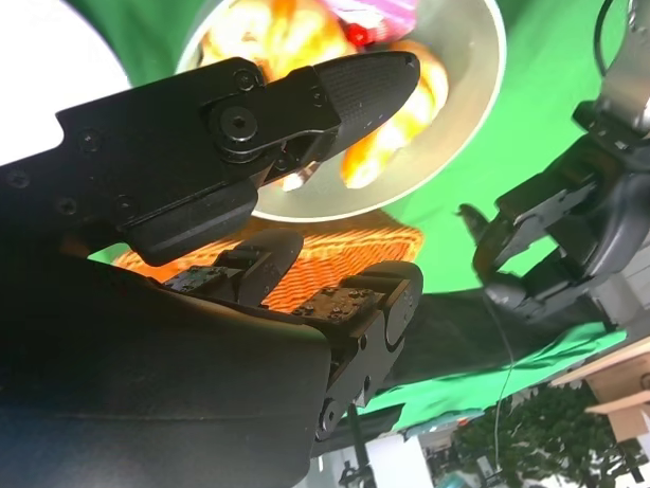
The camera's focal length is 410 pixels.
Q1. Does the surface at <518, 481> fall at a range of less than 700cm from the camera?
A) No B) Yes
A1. B

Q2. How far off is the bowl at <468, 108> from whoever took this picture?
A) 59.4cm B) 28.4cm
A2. B

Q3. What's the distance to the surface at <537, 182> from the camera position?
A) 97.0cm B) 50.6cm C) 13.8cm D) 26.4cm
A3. D

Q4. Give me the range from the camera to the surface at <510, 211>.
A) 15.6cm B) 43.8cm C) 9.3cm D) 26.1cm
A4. D

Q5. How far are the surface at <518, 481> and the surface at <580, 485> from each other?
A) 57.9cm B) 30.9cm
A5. A

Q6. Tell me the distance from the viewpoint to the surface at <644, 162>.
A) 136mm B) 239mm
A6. B

